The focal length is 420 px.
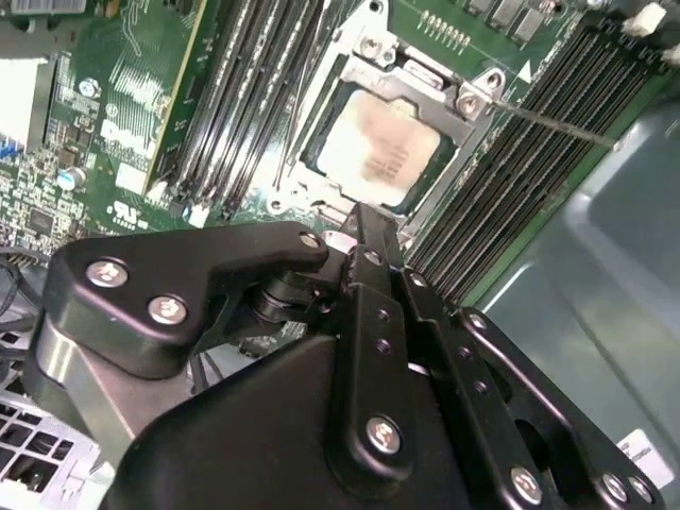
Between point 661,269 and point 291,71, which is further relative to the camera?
point 291,71

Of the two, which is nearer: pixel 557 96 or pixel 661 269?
pixel 661 269

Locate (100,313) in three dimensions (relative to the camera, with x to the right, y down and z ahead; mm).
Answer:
(-37, 10, 64)

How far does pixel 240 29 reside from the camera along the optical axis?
0.543 ft

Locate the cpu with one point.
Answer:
(377, 149)

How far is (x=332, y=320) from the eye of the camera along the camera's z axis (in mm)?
104

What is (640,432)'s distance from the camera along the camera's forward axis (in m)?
0.13

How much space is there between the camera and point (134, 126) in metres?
0.19

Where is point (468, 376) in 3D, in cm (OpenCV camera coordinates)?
(2.7, 2.6, 8.9)

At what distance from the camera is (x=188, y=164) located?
191mm

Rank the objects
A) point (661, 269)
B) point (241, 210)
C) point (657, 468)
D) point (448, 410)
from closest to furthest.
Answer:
point (448, 410), point (657, 468), point (661, 269), point (241, 210)

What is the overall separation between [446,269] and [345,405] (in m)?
0.16

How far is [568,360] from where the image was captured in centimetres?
16.2

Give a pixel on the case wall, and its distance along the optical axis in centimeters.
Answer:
[595,244], 17.6 centimeters

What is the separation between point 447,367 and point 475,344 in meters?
0.02

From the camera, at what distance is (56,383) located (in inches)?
2.90

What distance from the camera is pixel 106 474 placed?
180mm

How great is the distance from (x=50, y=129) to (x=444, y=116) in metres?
0.18

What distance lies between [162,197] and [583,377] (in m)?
0.18

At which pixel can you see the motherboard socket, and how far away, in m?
(468, 101), 0.175 m
